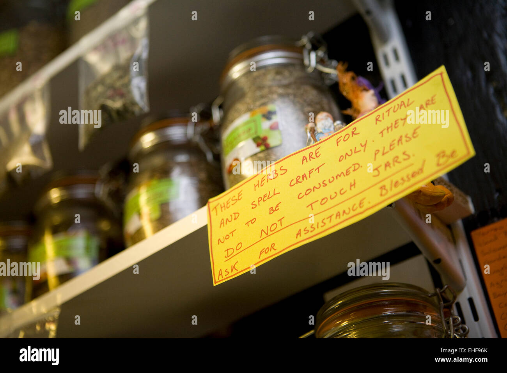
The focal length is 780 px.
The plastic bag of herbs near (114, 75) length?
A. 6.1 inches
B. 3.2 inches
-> A.
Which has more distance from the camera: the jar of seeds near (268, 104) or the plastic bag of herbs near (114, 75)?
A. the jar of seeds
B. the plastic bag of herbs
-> B.
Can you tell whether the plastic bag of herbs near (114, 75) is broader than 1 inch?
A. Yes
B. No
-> A.
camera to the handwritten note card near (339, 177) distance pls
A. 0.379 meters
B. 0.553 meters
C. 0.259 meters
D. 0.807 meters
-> B.
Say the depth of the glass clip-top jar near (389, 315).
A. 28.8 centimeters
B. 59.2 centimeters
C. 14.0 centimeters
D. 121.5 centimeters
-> B.
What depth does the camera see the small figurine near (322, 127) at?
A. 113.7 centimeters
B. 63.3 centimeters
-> B.
